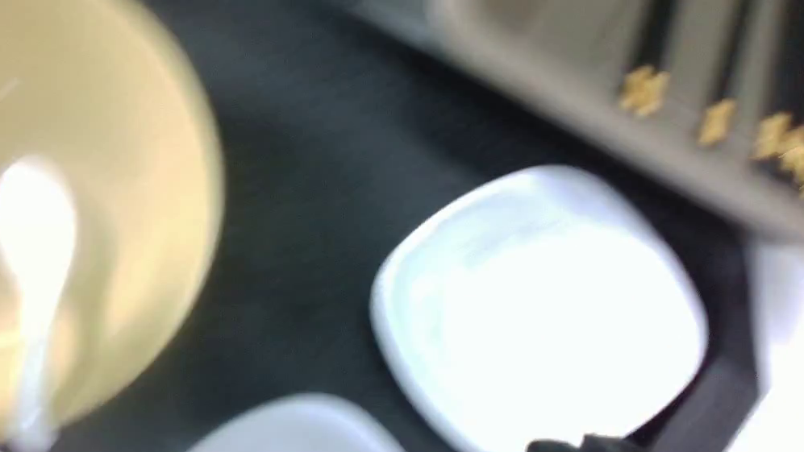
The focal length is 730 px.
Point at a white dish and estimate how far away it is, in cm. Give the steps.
Pixel: (538, 313)
Endpoints: (411, 401), (661, 239)
Apparent span = √((661 - 411)² + (401 - 239)²) = 298 px
Actual span ≈ 13.3 cm
Distance from the camera = focal length · actual span / apparent span = 730 · 13.3 / 298 = 32.6 cm
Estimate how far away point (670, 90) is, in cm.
33.7
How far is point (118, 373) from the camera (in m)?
0.309
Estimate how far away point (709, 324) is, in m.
0.320
